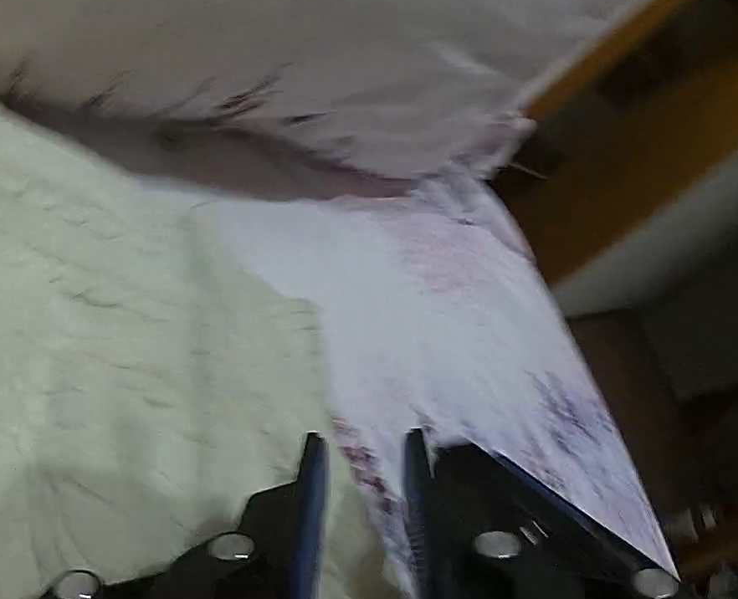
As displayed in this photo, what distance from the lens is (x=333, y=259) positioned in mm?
290

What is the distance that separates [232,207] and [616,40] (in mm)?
536

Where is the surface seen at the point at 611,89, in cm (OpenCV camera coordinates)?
(68.5, -60.0, 126.4)

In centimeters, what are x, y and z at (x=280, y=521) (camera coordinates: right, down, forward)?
(-1.5, 3.9, 8.3)

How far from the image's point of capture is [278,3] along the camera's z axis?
0.168 metres

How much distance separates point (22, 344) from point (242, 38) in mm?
137

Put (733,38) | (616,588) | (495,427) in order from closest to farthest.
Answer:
(616,588) < (495,427) < (733,38)

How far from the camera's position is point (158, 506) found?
12.3 centimetres

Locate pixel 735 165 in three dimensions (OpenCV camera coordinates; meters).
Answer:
(1.117, -0.421, 1.245)

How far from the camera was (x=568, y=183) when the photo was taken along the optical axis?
153.3 cm

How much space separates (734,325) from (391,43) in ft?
13.487

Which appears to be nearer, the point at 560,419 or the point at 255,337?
the point at 255,337

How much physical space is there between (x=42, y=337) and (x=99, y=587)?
78 mm

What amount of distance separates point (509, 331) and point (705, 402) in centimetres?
391.2

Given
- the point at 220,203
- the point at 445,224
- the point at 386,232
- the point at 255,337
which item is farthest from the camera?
the point at 445,224

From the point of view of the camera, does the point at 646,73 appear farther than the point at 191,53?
Yes

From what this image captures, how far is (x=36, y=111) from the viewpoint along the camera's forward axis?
0.178 meters

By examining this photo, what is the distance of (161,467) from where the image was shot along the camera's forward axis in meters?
0.131

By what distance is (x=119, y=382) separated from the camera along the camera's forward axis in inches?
5.15

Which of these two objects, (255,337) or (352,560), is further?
(255,337)

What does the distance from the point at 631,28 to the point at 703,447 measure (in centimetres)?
367.8

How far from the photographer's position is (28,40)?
5.40 inches

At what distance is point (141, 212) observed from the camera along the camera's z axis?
0.541ft
